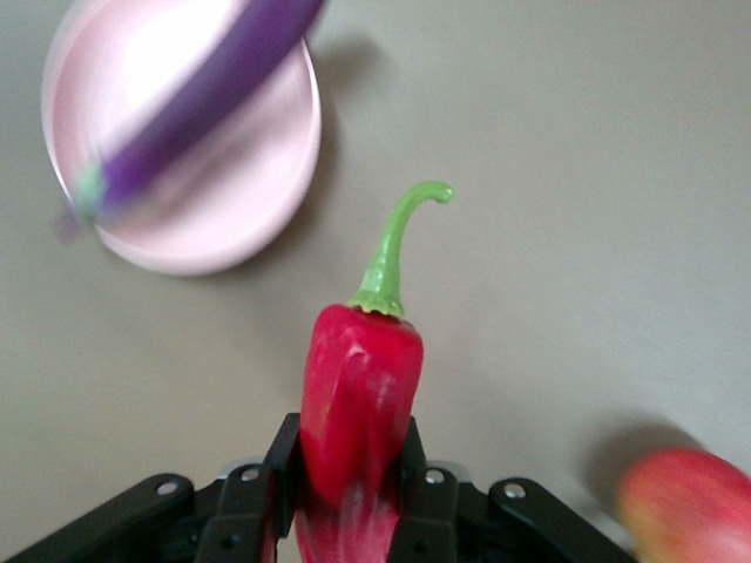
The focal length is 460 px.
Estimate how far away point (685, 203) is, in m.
0.278
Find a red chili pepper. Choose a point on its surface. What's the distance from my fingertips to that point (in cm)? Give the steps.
Where the fingertips would meet: pixel (350, 458), depth ~ 16.4 cm
Red chili pepper: pixel (364, 366), depth ~ 11.5 cm
Ahead = object depth - fingertip depth = 11.5 - 16.4 = -4.9 cm
Right of the fingertips ~ 0.7 cm
Down from the fingertips ~ -4.2 cm
Distance = sqrt(ahead**2 + right**2 + down**2) = sqrt((-4.9)**2 + 0.7**2 + (-4.2)**2) = 6.5 cm
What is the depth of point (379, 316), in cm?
13.0
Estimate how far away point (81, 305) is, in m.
0.356
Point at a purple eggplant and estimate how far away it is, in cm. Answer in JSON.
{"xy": [266, 29], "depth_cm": 24.8}
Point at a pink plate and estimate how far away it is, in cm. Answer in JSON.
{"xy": [121, 55], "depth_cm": 32.0}
